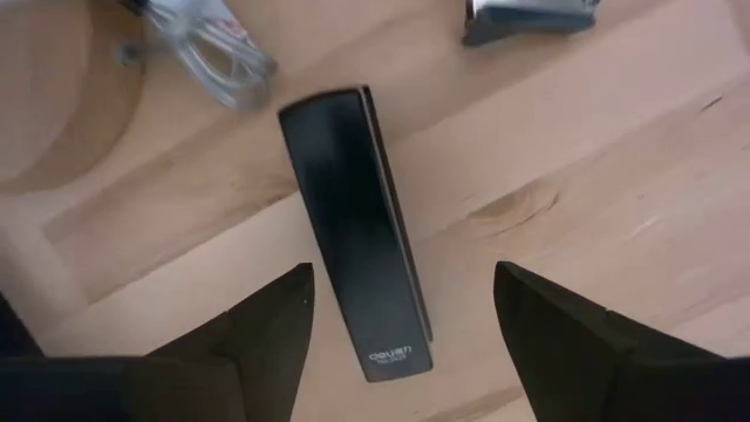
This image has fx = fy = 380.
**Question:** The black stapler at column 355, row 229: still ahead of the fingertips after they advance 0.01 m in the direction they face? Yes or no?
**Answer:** Yes

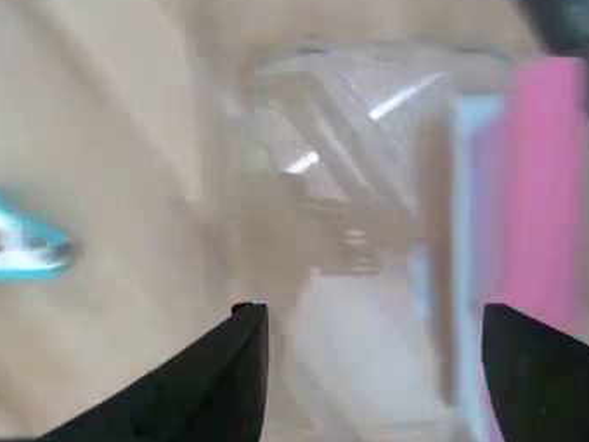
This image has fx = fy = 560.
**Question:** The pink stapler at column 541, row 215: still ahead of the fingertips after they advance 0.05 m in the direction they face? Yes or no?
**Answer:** Yes

